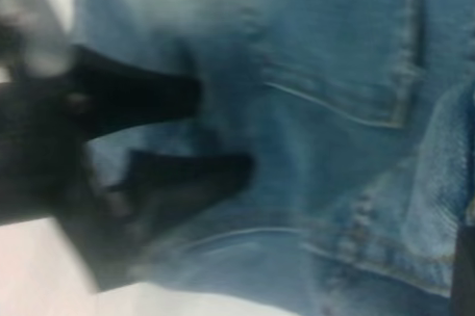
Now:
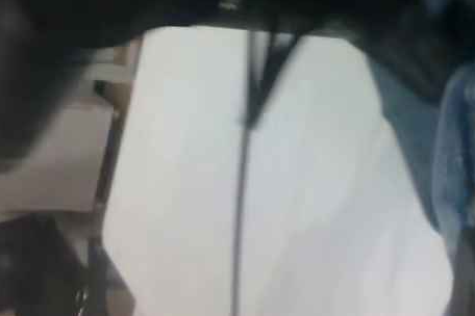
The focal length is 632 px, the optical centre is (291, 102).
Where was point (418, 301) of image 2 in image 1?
out of view
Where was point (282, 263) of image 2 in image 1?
out of view
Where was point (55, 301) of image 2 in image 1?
out of view
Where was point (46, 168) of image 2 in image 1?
out of view
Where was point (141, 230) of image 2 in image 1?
out of view
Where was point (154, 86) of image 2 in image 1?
out of view
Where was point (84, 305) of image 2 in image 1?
out of view
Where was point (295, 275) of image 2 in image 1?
out of view
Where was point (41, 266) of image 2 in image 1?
out of view
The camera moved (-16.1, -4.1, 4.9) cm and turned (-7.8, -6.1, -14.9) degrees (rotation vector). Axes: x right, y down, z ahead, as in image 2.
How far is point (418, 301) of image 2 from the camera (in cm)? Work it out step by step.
Same point in image 1: out of view, so can't triangulate
Depth ≈ 40.8 cm
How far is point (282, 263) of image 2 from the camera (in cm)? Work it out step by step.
Same point in image 1: out of view, so can't triangulate
Depth ≈ 53.4 cm
